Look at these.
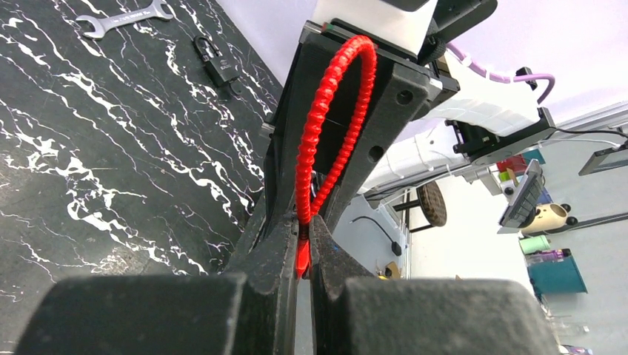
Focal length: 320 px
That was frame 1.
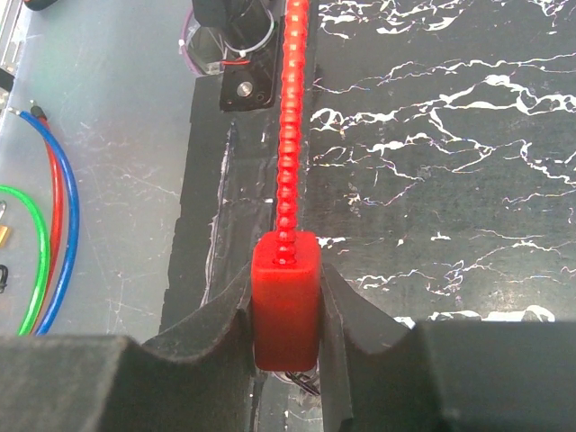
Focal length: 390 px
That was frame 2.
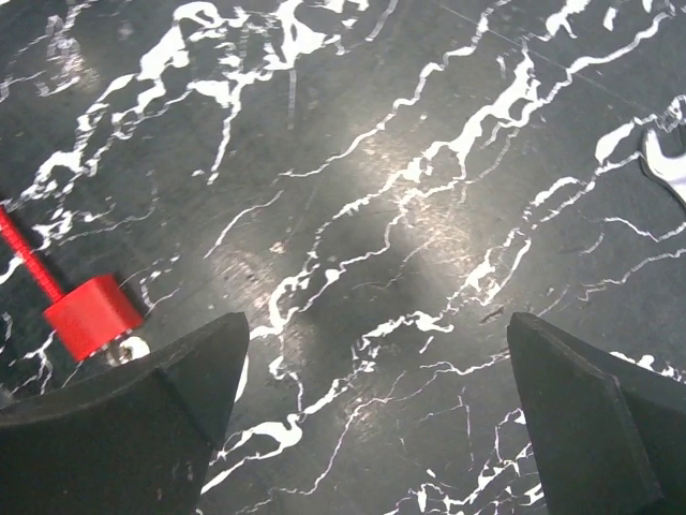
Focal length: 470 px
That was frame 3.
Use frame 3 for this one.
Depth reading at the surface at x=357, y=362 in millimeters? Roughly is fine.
254

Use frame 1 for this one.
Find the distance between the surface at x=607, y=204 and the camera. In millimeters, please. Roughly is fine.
2517

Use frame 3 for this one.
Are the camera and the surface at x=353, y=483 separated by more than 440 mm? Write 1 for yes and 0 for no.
0

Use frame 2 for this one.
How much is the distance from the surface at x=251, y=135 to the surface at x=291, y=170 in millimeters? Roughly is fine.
363

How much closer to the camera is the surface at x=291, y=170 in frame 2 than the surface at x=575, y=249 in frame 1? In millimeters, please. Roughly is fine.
2313

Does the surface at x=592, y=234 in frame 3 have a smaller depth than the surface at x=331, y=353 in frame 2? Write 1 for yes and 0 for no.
0

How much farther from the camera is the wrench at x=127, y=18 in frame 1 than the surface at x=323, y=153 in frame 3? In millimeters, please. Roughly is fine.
242

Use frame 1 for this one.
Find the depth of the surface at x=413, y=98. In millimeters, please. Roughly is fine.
155

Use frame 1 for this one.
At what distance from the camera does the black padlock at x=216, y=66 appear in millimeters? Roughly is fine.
586

